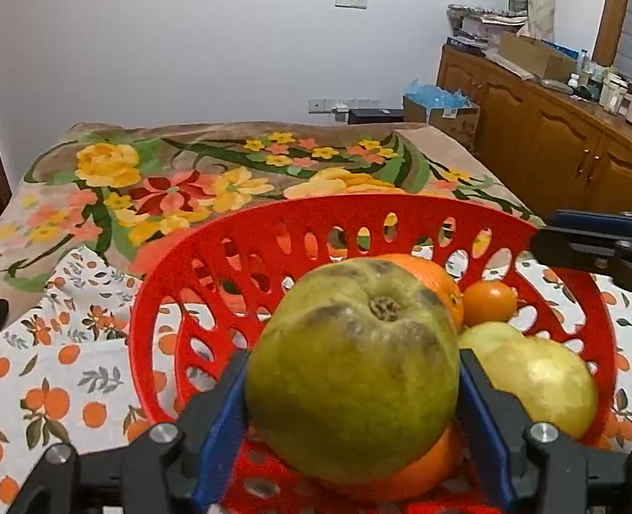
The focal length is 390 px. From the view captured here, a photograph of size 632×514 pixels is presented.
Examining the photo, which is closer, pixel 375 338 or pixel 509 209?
pixel 375 338

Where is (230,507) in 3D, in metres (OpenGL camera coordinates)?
(-0.030, -0.081, -0.104)

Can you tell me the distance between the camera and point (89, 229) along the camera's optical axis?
769mm

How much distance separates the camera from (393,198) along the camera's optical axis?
27.3 centimetres

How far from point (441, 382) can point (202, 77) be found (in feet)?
6.702

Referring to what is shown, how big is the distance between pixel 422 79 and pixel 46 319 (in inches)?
87.73

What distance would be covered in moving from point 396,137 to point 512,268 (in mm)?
1125

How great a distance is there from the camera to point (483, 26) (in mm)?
1600

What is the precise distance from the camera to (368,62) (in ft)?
6.373

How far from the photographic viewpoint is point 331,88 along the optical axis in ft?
6.570

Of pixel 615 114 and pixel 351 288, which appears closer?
pixel 351 288

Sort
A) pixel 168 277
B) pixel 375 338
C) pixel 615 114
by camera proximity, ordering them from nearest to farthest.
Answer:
pixel 375 338, pixel 168 277, pixel 615 114

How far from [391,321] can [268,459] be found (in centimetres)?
13.7

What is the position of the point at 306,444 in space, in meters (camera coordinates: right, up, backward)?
(-0.003, -0.043, -0.082)

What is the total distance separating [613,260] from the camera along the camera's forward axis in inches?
4.97

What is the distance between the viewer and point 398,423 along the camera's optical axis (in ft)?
0.250

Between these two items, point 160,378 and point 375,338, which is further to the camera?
point 160,378

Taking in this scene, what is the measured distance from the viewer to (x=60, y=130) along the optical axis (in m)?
1.693

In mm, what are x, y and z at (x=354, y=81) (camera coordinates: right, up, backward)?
(202, 992, -2002)

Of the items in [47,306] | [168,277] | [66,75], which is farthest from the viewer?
[66,75]

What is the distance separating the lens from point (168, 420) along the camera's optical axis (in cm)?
13.5

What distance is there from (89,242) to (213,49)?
4.577 feet

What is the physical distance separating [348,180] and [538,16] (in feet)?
5.068
